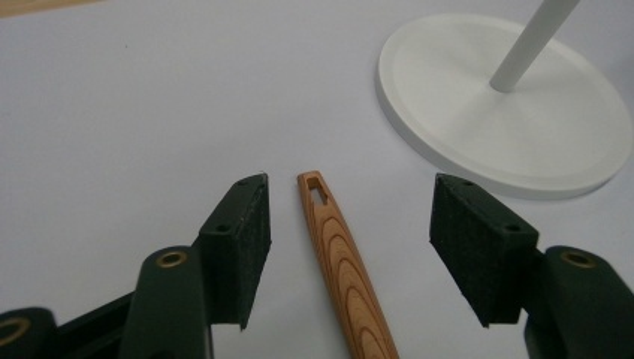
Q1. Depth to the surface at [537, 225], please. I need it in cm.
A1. I'd say 21 cm.

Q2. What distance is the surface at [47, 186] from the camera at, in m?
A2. 0.20 m from the camera.

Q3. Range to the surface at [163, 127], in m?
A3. That's 0.23 m.

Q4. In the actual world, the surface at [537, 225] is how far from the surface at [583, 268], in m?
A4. They're about 0.18 m apart.

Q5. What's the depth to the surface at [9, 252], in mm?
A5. It's roughly 177 mm from the lens.

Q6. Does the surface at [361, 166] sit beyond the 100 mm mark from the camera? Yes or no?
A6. yes

